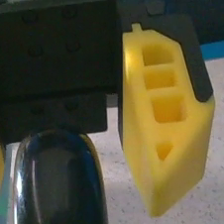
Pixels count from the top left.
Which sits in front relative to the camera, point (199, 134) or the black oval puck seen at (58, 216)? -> the black oval puck seen at (58, 216)
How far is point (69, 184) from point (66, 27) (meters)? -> 0.091 m
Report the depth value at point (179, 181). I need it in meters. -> 0.122 m
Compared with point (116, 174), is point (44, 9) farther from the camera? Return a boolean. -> false
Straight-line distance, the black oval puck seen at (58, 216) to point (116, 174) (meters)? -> 0.452 m
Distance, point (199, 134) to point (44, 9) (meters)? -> 0.076 m
